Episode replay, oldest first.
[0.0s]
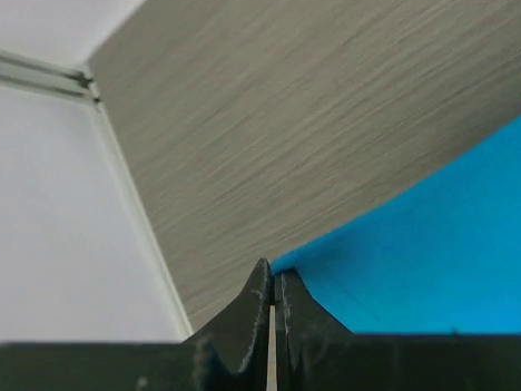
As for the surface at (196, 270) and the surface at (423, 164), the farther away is the surface at (196, 270).
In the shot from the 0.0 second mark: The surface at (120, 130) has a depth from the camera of 52.9 cm.
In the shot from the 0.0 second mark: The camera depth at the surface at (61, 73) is 56.7 cm.
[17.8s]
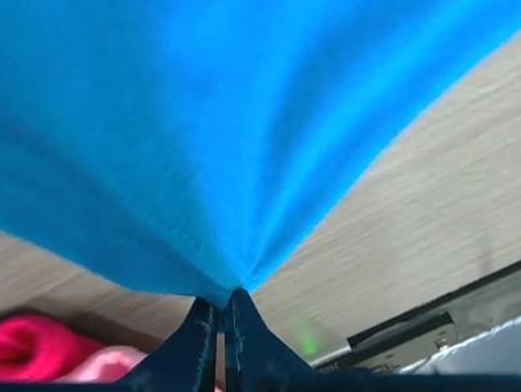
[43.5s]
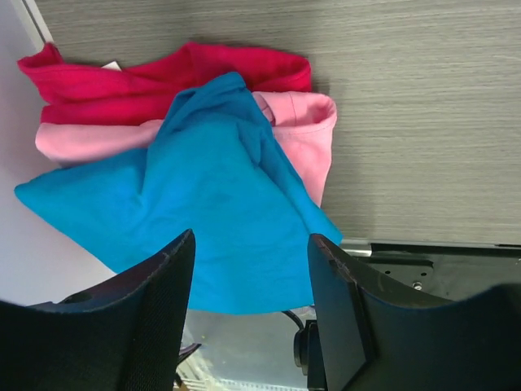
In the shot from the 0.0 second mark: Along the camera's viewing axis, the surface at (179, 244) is 48.4 cm out.
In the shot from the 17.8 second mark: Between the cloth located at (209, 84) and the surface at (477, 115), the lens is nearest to the cloth located at (209, 84).
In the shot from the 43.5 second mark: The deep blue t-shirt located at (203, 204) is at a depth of 23.2 cm.
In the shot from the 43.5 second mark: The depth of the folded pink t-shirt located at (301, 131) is 23.0 cm.
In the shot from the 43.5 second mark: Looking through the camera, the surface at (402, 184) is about 30.0 cm away.
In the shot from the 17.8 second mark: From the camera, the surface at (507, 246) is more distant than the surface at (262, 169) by 14.2 cm.
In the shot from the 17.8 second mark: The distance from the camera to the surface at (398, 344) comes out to 37.5 cm.
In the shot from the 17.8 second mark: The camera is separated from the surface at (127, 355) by 18.5 cm.
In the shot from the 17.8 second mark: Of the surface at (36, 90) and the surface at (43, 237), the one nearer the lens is the surface at (36, 90).
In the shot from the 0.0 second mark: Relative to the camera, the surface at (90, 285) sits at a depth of 47.3 cm.
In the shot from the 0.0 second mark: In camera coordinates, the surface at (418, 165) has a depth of 35.0 cm.
